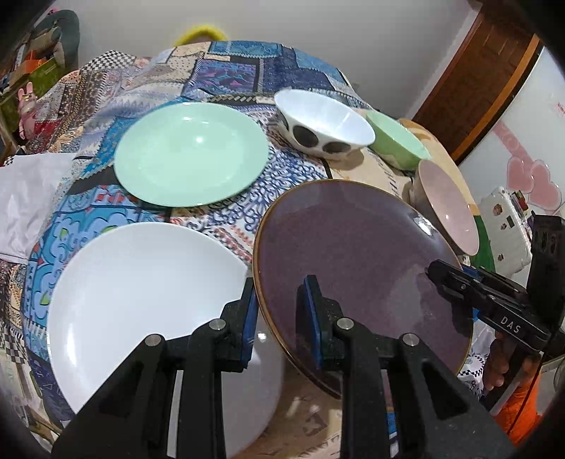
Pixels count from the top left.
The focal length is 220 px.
Input: Depth comparison between the purple plate at pixel (352, 261) and the patchwork cloth at pixel (232, 71): which is farther?
Output: patchwork cloth
Input: camera to the spot at pixel (213, 356) distance pls
In cm, please. No need to be exact. Digits only.
Output: 6
Input: Measure the purple plate at pixel (352, 261) to the white plate at pixel (140, 296), straight line. In cm, please. No need to be exact. Digits only.
Output: 16
Input: Depth of the spot at pixel (258, 143) from the viewer in cm? No need to be exact. Digits only.
Output: 25
Input: How much farther from the viewer is the spot at pixel (453, 166) than the spot at pixel (269, 115) in cm? No need to be exact. Digits only.
Output: 9
